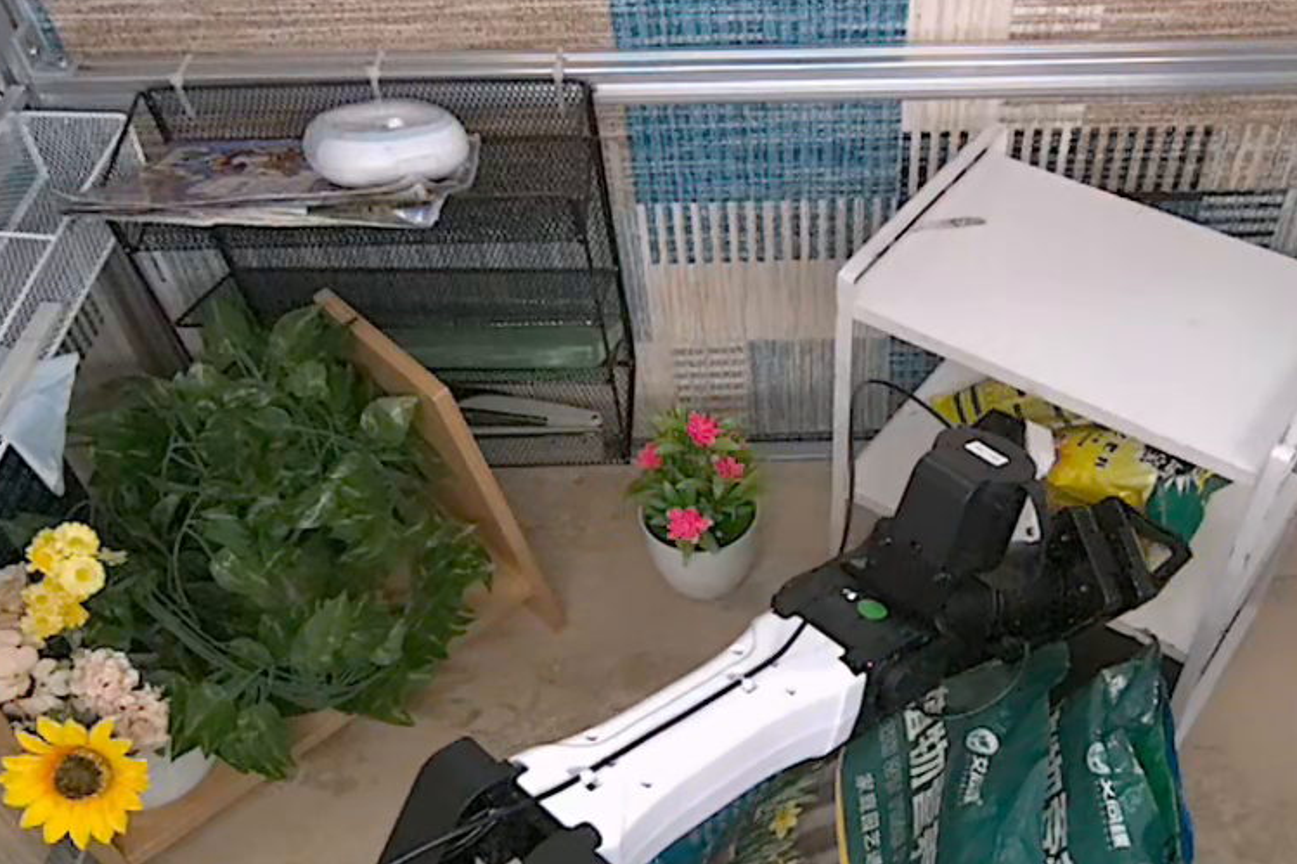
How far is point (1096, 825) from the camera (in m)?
0.691
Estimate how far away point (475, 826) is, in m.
0.567
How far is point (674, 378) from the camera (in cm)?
120.5
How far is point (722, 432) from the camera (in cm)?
98.7
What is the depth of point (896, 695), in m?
0.662
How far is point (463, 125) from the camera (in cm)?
92.0
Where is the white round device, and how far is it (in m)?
(361, 139), 0.885 m
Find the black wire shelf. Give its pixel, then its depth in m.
(447, 215), 0.851 m
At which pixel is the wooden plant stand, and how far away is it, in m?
(513, 567), 1.025 m
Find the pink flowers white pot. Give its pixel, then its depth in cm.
(698, 497), 100.8 cm
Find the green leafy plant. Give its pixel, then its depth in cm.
(272, 532), 86.2 cm
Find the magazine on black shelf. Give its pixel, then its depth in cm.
(257, 184), 90.6 cm
